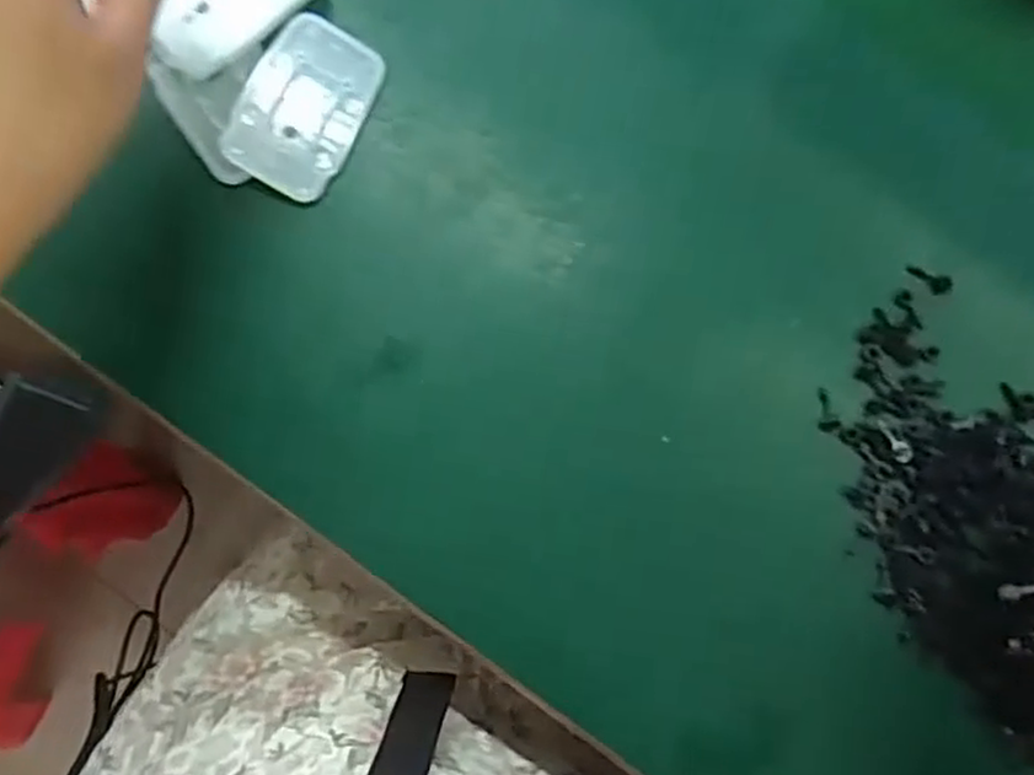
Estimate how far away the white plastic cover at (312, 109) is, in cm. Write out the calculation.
Edges: (347, 32), (261, 184)
Real span ≈ 7.1 cm
Span in pixels = sqrt((347 - 261)^2 + (184 - 32)^2) = 175 px
Focal length ≈ 850 px
Depth = focal length * real span / span in pixels = 850 * 7.1 / 175 = 34.5 cm
